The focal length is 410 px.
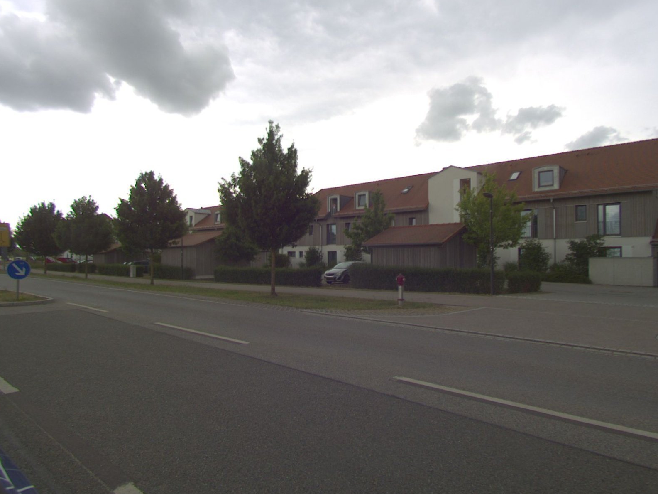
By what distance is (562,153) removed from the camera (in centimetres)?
3496

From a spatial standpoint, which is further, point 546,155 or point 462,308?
point 546,155

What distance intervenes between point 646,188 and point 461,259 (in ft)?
44.9

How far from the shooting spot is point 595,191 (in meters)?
28.2

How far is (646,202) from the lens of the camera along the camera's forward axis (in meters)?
27.1

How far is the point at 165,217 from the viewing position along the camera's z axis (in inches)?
1008

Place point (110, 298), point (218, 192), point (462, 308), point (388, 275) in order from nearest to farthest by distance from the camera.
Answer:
point (462, 308) < point (110, 298) < point (218, 192) < point (388, 275)

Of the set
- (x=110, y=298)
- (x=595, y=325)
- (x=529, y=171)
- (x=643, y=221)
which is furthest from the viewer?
(x=529, y=171)

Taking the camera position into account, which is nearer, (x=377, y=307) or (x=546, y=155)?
(x=377, y=307)

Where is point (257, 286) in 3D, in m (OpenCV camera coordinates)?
(-4.57, 2.47, 26.39)

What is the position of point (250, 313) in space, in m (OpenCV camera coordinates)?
(-2.05, 1.69, 10.84)

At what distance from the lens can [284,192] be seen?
16508 mm

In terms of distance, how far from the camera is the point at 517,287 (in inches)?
762

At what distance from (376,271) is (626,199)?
18773 mm

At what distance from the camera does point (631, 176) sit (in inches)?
1113

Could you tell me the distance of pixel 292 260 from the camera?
160ft

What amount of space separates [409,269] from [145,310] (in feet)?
42.5

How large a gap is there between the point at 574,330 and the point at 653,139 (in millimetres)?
30321

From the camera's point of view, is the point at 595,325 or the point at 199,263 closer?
the point at 595,325

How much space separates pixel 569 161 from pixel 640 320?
25972 mm

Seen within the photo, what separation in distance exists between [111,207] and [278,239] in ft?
42.8

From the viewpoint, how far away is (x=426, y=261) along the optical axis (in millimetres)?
21568

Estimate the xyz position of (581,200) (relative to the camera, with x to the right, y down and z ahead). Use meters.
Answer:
(17.66, -3.17, 29.41)
